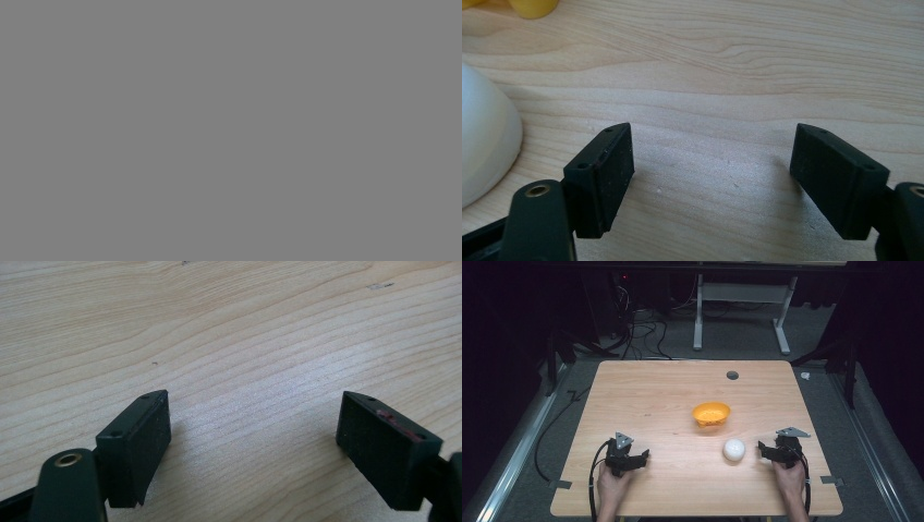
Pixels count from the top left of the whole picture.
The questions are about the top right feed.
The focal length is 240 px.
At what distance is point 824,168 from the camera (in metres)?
0.07

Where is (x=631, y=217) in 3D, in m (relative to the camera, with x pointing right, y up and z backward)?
(-0.025, -0.036, -0.097)

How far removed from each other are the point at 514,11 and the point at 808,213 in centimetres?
22.2

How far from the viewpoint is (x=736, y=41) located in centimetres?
14.7

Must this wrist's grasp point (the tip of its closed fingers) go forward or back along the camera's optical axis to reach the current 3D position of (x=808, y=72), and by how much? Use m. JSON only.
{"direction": "forward", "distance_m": 0.022}

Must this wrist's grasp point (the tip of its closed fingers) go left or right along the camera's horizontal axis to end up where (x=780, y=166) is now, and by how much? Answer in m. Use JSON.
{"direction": "right", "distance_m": 0.031}

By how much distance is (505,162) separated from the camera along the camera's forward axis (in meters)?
0.10

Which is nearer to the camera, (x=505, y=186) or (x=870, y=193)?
(x=870, y=193)

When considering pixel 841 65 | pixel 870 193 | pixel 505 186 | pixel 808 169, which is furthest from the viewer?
pixel 841 65

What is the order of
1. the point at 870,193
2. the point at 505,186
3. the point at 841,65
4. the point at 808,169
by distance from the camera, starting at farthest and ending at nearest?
1. the point at 841,65
2. the point at 505,186
3. the point at 808,169
4. the point at 870,193

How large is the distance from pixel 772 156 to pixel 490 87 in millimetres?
128

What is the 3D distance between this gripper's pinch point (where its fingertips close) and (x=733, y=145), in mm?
10

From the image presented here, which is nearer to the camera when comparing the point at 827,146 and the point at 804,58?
the point at 827,146

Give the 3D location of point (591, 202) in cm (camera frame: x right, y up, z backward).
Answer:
(-2.7, -2.0, -6.3)

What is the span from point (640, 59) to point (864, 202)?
0.13m

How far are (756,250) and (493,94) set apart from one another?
0.415 feet

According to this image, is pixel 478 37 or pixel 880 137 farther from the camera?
pixel 478 37

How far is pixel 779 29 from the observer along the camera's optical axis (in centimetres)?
15.2

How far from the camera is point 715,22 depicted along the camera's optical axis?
156 millimetres

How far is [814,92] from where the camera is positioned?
0.13 meters

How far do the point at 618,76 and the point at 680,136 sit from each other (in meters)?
0.05

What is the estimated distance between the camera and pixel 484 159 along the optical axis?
0.304 ft

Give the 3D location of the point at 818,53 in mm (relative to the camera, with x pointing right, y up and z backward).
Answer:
(76, 46, -141)

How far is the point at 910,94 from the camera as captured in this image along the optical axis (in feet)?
0.41

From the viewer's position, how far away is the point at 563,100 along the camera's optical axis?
127 millimetres

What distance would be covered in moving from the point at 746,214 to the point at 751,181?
15mm

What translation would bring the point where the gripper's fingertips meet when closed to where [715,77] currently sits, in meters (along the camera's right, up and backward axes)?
(0.004, 0.036, -0.021)
